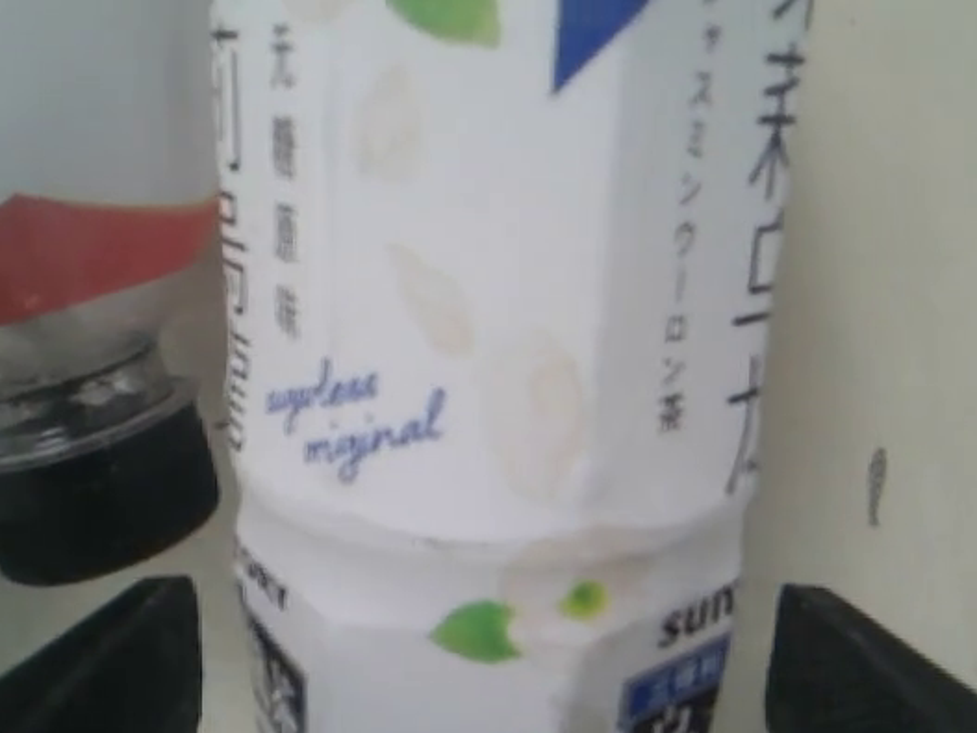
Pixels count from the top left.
Q: gap between jaw tips and the bottle near (503, 208) in inches? Reply in plain English.
A: 2.8 in, roughly.
